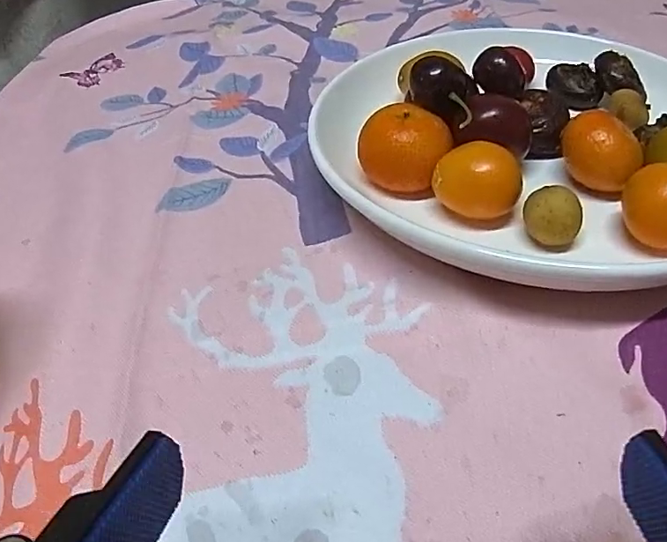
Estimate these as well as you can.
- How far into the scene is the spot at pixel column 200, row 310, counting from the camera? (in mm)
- 229mm
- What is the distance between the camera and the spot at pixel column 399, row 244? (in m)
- 0.242m
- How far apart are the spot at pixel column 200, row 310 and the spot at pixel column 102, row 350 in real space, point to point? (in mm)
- 47mm
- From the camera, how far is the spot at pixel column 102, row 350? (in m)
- 0.219m
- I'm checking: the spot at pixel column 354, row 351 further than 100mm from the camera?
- Yep
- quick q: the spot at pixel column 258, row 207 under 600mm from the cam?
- Yep
